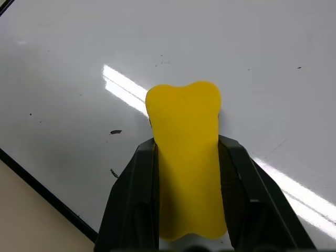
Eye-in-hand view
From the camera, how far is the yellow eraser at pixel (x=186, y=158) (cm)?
8.7

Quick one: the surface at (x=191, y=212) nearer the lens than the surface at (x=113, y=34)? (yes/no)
yes

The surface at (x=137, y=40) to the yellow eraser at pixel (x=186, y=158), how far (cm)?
8.2

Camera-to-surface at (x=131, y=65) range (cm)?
12.4

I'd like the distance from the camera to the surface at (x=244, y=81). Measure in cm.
11.5

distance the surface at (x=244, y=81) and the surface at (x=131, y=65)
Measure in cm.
6.6

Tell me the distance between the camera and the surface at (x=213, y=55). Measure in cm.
12.1

